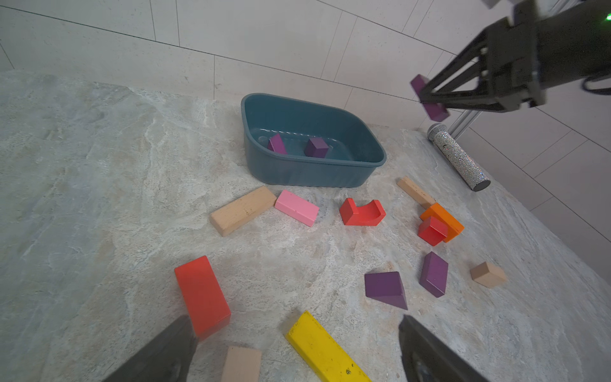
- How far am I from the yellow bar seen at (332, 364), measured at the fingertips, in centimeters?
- 14.6 centimeters
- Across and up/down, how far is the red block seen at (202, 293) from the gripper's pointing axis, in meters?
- Left: 0.090 meters, then down: 0.076 meters
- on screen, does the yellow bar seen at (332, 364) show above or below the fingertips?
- Below
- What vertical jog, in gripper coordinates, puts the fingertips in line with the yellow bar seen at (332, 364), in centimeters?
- Down: 13.4 centimeters
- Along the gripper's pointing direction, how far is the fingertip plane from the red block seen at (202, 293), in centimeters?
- 7.5 centimeters
